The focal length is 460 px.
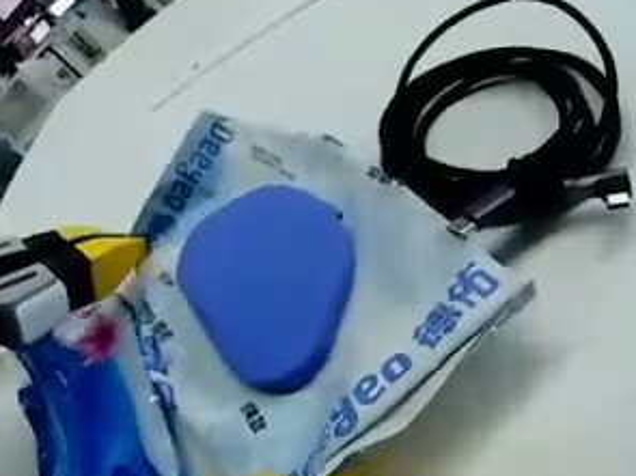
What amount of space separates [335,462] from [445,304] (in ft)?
0.174

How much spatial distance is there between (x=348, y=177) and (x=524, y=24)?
5.73 inches

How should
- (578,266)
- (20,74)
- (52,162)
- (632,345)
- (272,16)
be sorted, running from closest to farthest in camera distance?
(632,345) < (578,266) < (272,16) < (52,162) < (20,74)

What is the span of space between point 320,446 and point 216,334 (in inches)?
2.71

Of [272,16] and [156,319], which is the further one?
[272,16]

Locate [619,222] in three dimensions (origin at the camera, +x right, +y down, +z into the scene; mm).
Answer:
(102, -7, 129)

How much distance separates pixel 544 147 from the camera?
0.469 ft

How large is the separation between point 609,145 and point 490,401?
0.102m

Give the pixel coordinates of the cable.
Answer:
[509, 126]

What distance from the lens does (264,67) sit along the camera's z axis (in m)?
0.346

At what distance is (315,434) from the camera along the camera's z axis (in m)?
0.129

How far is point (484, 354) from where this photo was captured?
0.429 ft

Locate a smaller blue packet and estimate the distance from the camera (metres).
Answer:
(91, 431), 0.173 metres

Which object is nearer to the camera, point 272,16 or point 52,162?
point 272,16

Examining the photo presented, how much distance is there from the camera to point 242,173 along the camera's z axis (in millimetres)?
230

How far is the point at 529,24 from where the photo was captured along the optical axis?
213 millimetres

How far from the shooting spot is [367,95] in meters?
0.245

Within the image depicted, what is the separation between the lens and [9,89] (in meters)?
2.231

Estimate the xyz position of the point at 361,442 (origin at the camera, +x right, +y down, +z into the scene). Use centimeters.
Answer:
(1.2, 5.4, 11.2)
